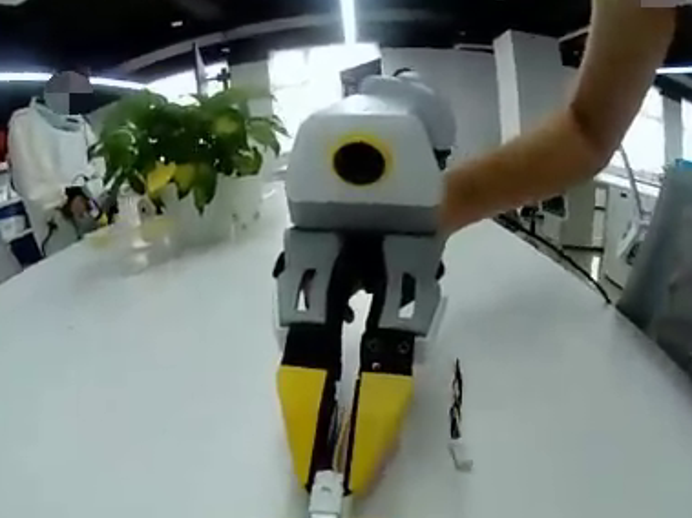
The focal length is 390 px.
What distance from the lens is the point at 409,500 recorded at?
0.484 ft

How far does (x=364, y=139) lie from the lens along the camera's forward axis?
6.75 inches

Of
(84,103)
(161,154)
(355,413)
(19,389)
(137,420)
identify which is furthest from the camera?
(84,103)

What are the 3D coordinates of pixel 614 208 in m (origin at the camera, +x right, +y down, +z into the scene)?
(2.171, -0.539, 2.585)

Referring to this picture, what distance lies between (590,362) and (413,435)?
162mm

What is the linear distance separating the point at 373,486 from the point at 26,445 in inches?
9.59

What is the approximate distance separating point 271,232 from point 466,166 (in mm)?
476

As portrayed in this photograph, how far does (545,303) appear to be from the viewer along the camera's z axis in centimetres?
34.8

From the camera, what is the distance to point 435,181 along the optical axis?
0.590 feet

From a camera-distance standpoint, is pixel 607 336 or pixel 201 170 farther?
pixel 201 170

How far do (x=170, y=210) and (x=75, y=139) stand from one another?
3.703 ft

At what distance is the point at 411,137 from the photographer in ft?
0.564

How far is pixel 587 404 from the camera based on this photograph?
0.199 metres

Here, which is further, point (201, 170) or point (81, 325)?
point (201, 170)

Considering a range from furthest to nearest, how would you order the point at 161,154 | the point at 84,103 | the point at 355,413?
the point at 84,103, the point at 161,154, the point at 355,413

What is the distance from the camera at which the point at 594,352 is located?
25.6 centimetres

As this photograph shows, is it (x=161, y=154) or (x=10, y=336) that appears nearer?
(x=10, y=336)

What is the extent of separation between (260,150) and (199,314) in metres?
0.436

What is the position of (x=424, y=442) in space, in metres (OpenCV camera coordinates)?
(0.043, 0.096, 0.185)

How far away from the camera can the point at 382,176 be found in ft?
0.586

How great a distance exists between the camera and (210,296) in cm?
42.3

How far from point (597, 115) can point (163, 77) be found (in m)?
6.535

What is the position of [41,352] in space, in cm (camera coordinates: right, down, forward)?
(-33.8, 8.4, 31.9)
